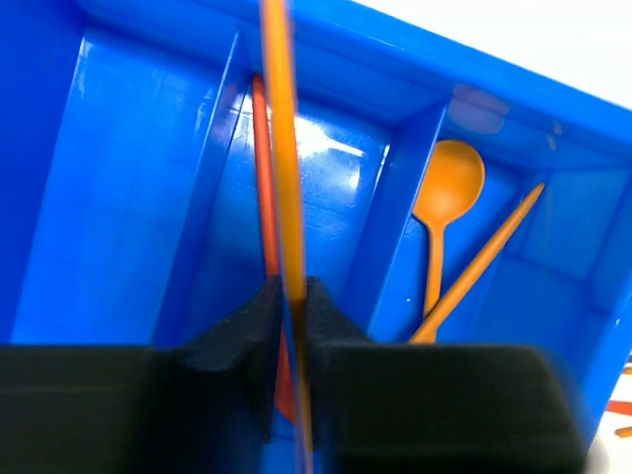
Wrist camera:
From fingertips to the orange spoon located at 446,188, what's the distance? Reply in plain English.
Something like 4.0 inches.
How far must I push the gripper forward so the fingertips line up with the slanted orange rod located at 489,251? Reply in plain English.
1.7 inches more.
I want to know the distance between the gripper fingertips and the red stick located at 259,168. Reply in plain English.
Looks like 2.9 inches.
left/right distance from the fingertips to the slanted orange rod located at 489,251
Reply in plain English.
3.9 inches to the right.
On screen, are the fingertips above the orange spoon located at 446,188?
No.
